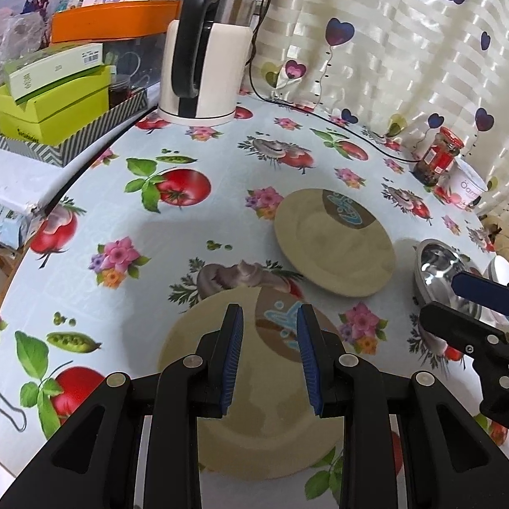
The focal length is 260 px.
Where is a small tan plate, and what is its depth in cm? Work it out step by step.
Location: (328, 235)
Endpoints: (285, 198), (383, 285)
Size in the image = √((383 - 285)² + (285 - 198)²) = 131 px
True size ≈ 14.4 cm
Depth = focal length · true size / size in the image = 260 · 14.4 / 131 = 28.6 cm
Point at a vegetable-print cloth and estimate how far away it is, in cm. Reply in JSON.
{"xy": [176, 199], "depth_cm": 26.9}
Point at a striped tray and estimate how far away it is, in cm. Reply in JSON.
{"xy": [60, 155], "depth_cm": 23.9}
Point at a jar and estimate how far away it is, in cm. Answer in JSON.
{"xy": [446, 147], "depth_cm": 40.1}
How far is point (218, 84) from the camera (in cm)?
33.0
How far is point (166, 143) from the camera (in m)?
0.326
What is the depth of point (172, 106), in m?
0.345
